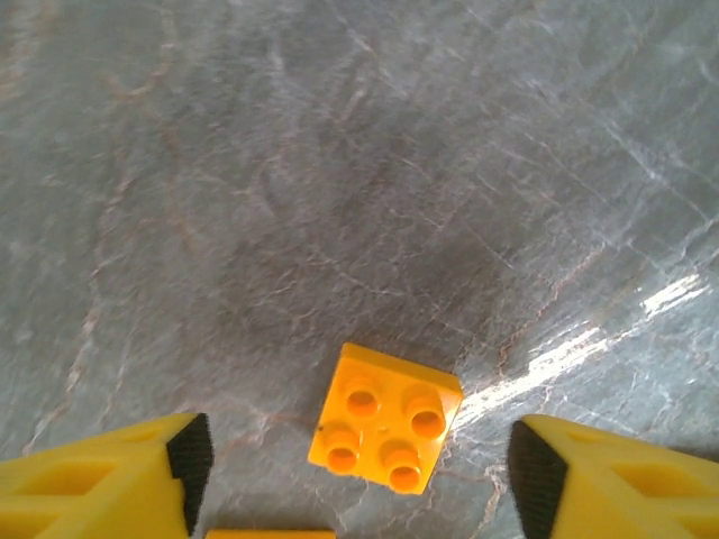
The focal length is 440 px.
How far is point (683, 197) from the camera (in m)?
0.101
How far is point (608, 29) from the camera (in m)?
0.093
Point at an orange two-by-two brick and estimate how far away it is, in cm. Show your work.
Position in the image: (385, 418)
Endpoints: (367, 480), (406, 360)
Apparent span = sqrt((406 - 367)^2 + (480 - 360)^2) = 126 px
Actual span: about 3.3 cm
Distance from the camera = focal length * actual span / apparent span = 440 * 3.3 / 126 = 11.5 cm
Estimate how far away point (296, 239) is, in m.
0.108
